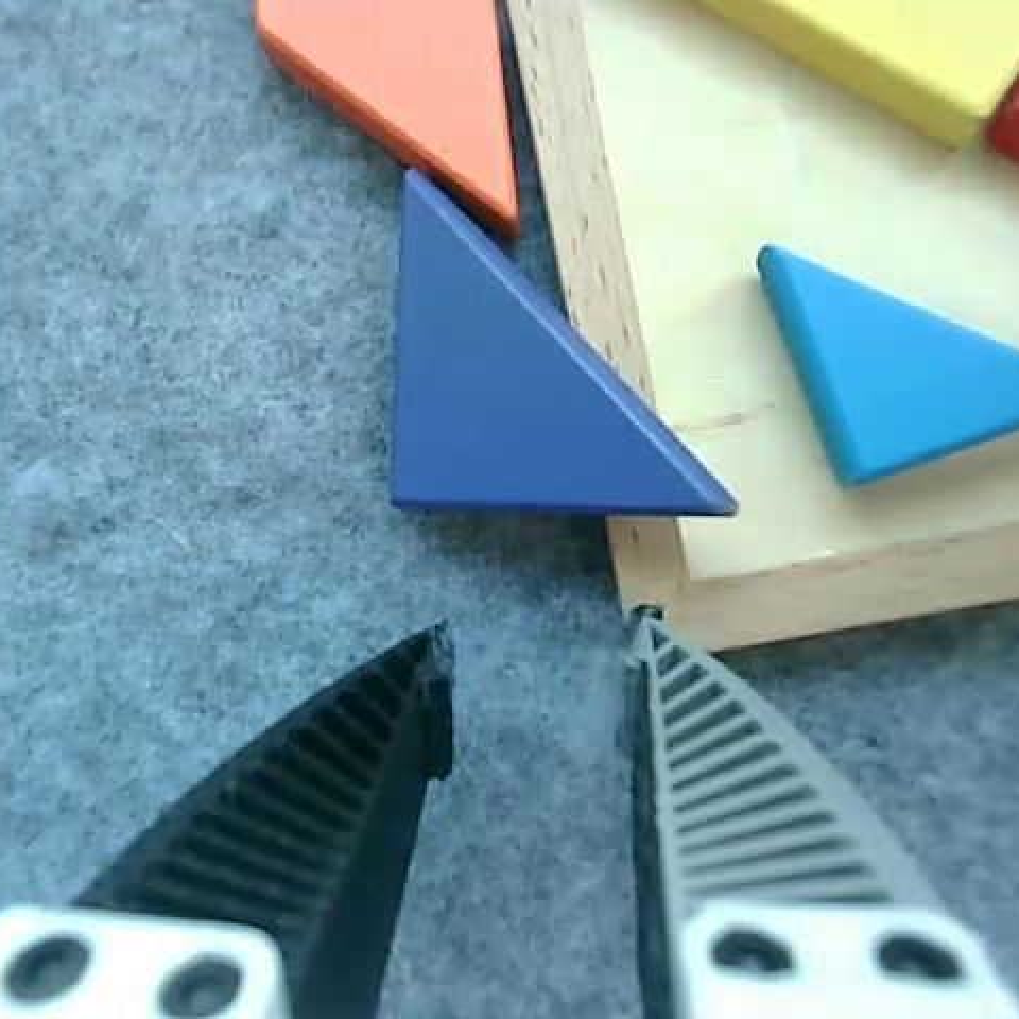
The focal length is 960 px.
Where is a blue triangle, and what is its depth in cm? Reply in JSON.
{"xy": [907, 387], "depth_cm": 12.3}
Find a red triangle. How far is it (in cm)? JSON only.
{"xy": [408, 68], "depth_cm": 13.4}
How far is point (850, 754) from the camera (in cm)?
13.0
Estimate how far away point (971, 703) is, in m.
0.13
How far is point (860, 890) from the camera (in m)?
0.08
